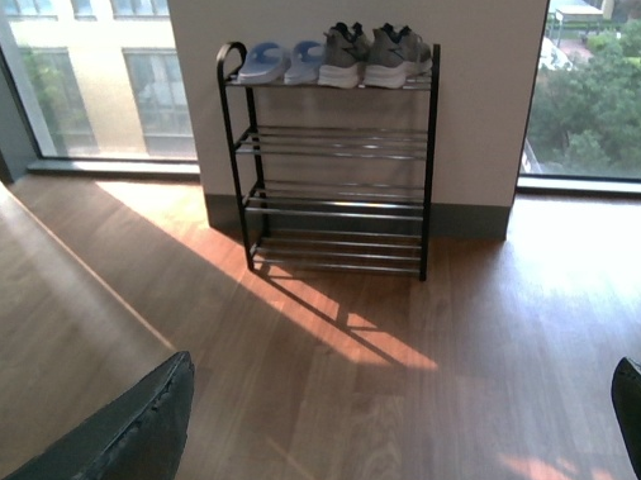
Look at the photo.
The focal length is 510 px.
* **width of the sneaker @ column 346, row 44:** 9.3cm
